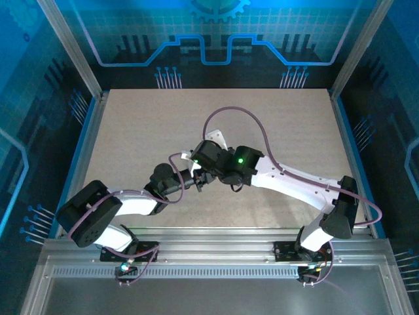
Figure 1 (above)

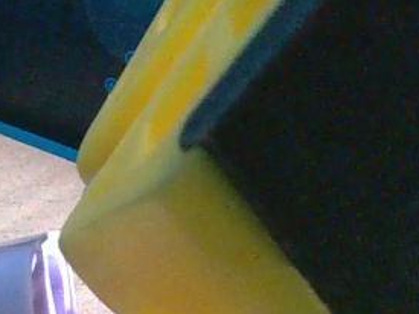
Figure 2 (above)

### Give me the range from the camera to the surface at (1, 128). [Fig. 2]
Looking through the camera, the surface at (1, 128) is about 31.0 inches away.

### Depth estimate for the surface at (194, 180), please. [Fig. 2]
The surface at (194, 180) lies at roughly 1.6 inches from the camera.

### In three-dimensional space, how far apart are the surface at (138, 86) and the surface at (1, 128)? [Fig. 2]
A straight line from the surface at (138, 86) to the surface at (1, 128) would be 29.9 inches long.

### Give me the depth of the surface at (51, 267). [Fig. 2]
The z-distance from the camera to the surface at (51, 267) is 3.0 inches.

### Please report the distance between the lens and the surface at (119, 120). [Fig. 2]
The image puts the surface at (119, 120) at a depth of 3.1 inches.

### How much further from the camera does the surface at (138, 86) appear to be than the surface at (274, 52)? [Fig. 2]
The extra depth of the surface at (138, 86) over the surface at (274, 52) is 1.7 inches.

